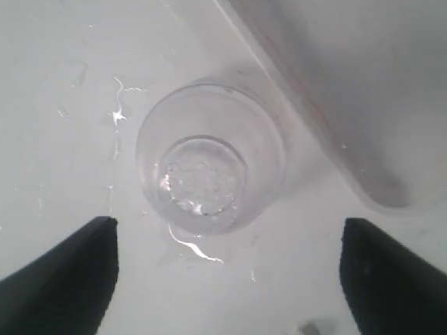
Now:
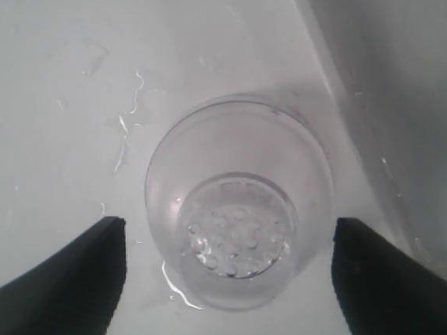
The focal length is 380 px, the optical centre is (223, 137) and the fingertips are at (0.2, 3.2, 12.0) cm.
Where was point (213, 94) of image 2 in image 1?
[176, 83]
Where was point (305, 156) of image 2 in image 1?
[255, 122]
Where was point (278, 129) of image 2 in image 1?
[231, 103]
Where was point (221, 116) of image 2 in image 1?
[184, 99]
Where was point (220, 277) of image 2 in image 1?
[198, 216]
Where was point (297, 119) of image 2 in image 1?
[245, 94]
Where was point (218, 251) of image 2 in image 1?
[191, 197]
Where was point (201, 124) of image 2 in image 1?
[170, 108]
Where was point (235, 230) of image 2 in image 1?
[200, 179]
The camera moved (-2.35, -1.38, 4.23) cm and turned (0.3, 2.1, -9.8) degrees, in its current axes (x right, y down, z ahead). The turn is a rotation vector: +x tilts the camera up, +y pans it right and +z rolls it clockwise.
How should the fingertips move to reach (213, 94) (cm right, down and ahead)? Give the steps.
Same point in image 1: (176, 83)
Lens distortion: small
Without the rotation = (176, 83) rotated by (-0.3, -2.1, 9.8) degrees = (172, 76)
Shift in x = 172 - 213 = -41 px
Pixels from centre = 172 - 223 = -51 px
Depth = (focal length * move right - pixels from centre * move ahead) / shift = (380 * (-2.35) - (-51) * 4.23) / (-41) = (-893 - (-215.73)) / (-41) = -677.27 / (-41) = 16.5 cm
Right of the camera = (x - centre x) * depth / focal length = (213 - 223) * 16.5 / 380 = -0.4 cm
Down from the camera = (y - centre y) * depth / focal length = (94 - 137) * 16.5 / 380 = -1.9 cm
Offset = (right, down, depth) - fingertips = (-0.4, -1.9, 16.5) - (0.2, 3.2, 12.0) = (-0.6, -5.1, 4.5) cm
Between the fingers? no
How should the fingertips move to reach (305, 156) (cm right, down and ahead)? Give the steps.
Same point in image 1: (255, 122)
Lens distortion: small
Without the rotation = (255, 122) rotated by (-0.3, -2.1, 9.8) degrees = (243, 128)
Shift in x = 243 - 305 = -62 px
Pixels from centre = 243 - 223 = 20 px
Depth = (focal length * move right - pixels from centre * move ahead) / shift = (380 * (-2.35) - 20 * 4.23) / (-62) = (-893 - 84.6) / (-62) = -977.6 / (-62) = 15.8 cm
Right of the camera = (x - centre x) * depth / focal length = (305 - 223) * 15.8 / 380 = 3.4 cm
Down from the camera = (y - centre y) * depth / focal length = (156 - 137) * 15.8 / 380 = 0.8 cm
Offset = (right, down, depth) - fingertips = (3.4, 0.8, 15.8) - (0.2, 3.2, 12.0) = (3.2, -2.4, 3.8) cm
Between the fingers? no
